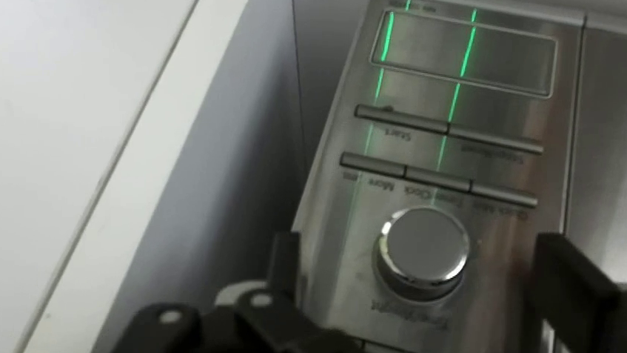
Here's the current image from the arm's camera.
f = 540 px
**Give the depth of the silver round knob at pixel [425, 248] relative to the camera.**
16.6 cm

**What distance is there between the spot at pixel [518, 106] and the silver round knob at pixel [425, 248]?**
7.5 cm

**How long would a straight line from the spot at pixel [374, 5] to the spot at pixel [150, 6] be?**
9.0 cm

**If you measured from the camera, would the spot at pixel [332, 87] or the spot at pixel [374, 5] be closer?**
The spot at pixel [374, 5]

